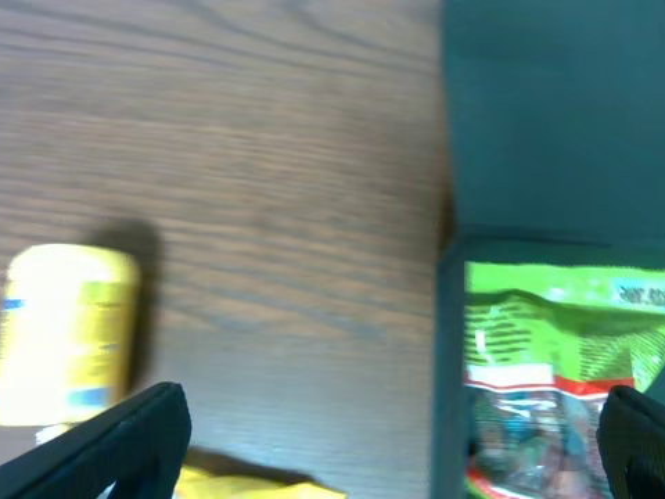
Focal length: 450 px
**Question:** Which side of the yellow plastic bottle near (58, 369), left or right as the camera sees it, would you poke so that it slides closer to the green packet near (575, 327)?
**Answer:** Left.

**Question:** Which side of the yellow plastic bottle near (58, 369), right or left as the camera sees it, would you poke so that it slides farther from the green packet near (575, 327)?
**Answer:** Right.

